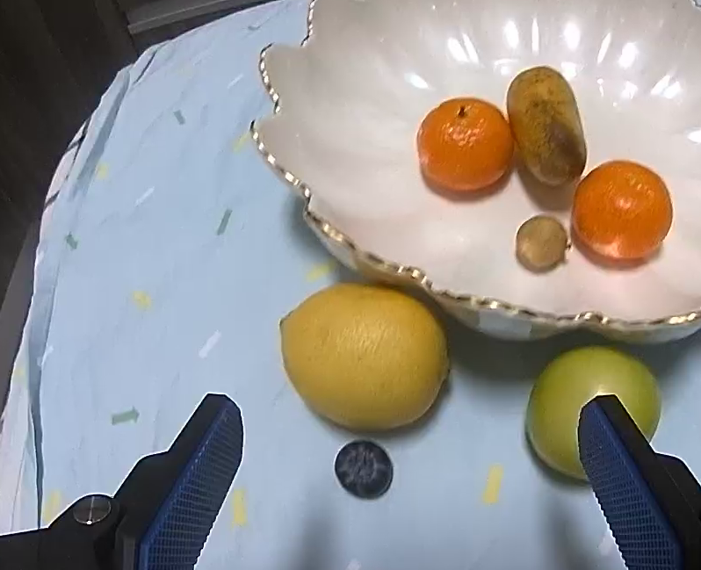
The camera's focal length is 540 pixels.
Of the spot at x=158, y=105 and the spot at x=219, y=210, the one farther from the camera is the spot at x=158, y=105.
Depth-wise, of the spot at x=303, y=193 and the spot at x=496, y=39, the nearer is the spot at x=303, y=193.
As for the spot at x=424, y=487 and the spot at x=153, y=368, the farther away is the spot at x=153, y=368.
